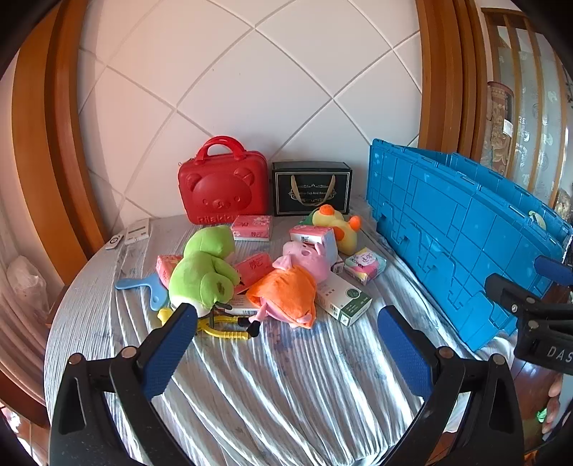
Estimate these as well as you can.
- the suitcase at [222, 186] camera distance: 623 millimetres
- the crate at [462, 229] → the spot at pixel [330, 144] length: 633 millimetres
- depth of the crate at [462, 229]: 292 millimetres
